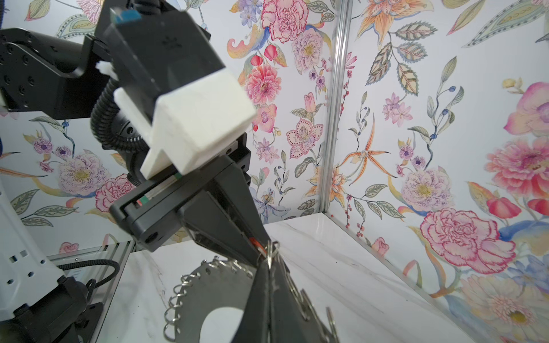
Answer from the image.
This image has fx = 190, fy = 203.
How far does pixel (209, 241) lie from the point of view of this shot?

Close to 6.1 in.

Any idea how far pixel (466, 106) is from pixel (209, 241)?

About 22.9 in.

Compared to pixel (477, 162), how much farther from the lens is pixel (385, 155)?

By about 7.6 in.

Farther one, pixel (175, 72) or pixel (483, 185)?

That would be pixel (483, 185).

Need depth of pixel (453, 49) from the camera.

Around 17.2 in.

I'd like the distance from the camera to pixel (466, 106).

Looks like 16.7 in.

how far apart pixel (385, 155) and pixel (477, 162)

~8.3 in

